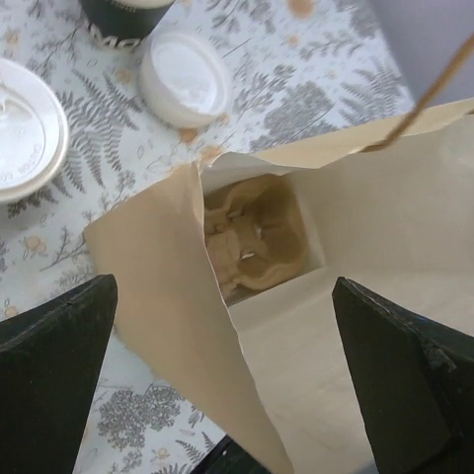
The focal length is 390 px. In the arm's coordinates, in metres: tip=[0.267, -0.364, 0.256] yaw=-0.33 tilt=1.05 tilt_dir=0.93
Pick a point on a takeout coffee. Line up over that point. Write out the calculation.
Takeout coffee: pixel (119, 24)
Where the gripper would land: (107, 281)
Error right in the picture ~ -0.011 m, ignoring height (the point only appears right of the landing spot because of the viewpoint)
Error up in the picture ~ 0.210 m
Picture right, in the arm's axes = (cos(yaw), sin(yaw)) = (cos(-0.33), sin(-0.33)) = (0.946, -0.324)
Picture up, in the arm's axes = (-sin(yaw), cos(yaw)) = (0.324, 0.946)
Move = error right * picture right + error up * picture up = -0.011 * (0.946, -0.324) + 0.210 * (0.324, 0.946) = (0.058, 0.202) m
Target = tip + move = (0.267, -0.364) + (0.058, 0.202) = (0.325, -0.162) m
Distance to move = sqrt(0.058**2 + 0.202**2) = 0.210 m
Lined up before moving (within 0.02 m)? 0.210 >= 0.02, so no
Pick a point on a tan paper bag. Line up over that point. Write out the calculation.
Tan paper bag: pixel (437, 219)
Where the gripper would land: (107, 281)
Error right in the picture ~ 0.197 m
Error up in the picture ~ 0.047 m
Picture right, in the arm's axes = (cos(yaw), sin(yaw)) = (cos(-0.33), sin(-0.33)) = (0.946, -0.324)
Picture up, in the arm's axes = (-sin(yaw), cos(yaw)) = (0.324, 0.946)
Move = error right * picture right + error up * picture up = 0.197 * (0.946, -0.324) + 0.047 * (0.324, 0.946) = (0.202, -0.019) m
Target = tip + move = (0.267, -0.364) + (0.202, -0.019) = (0.469, -0.383) m
Distance to move = sqrt(0.202**2 + (-0.019)**2) = 0.203 m
Lined up before moving (within 0.02 m)? 0.203 >= 0.02, so no
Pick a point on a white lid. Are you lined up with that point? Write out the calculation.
White lid: pixel (185, 78)
Where the gripper would land: (107, 281)
Error right in the picture ~ 0.058 m
Error up in the picture ~ 0.194 m
Picture right, in the arm's axes = (cos(yaw), sin(yaw)) = (cos(-0.33), sin(-0.33)) = (0.946, -0.324)
Picture up, in the arm's axes = (-sin(yaw), cos(yaw)) = (0.324, 0.946)
Move = error right * picture right + error up * picture up = 0.058 * (0.946, -0.324) + 0.194 * (0.324, 0.946) = (0.118, 0.165) m
Target = tip + move = (0.267, -0.364) + (0.118, 0.165) = (0.385, -0.199) m
Distance to move = sqrt(0.118**2 + 0.165**2) = 0.203 m
Lined up (within 0.02 m)? 0.203 >= 0.02, so no
